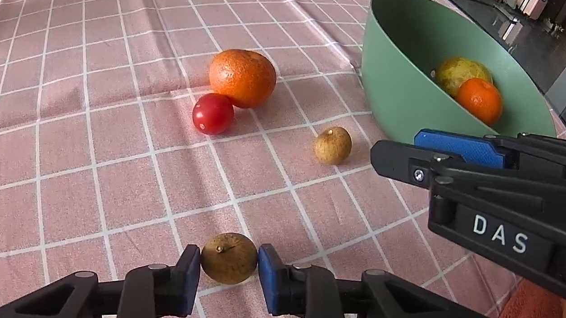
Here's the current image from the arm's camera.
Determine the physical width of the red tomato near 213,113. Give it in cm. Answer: 2.8 cm
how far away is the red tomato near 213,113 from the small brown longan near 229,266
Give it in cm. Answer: 10.3 cm
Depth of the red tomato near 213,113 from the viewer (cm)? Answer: 21.1 cm
